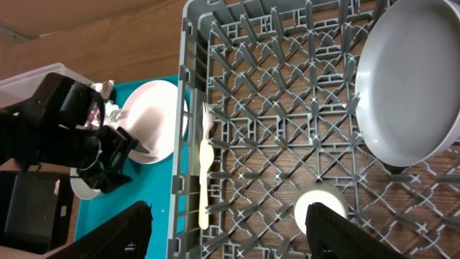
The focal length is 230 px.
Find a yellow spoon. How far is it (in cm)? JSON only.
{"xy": [206, 151], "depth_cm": 41.0}
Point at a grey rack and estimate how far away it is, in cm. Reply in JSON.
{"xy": [270, 52], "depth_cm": 44.1}
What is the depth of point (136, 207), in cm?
8.4
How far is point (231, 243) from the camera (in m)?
0.40
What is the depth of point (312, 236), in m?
0.09
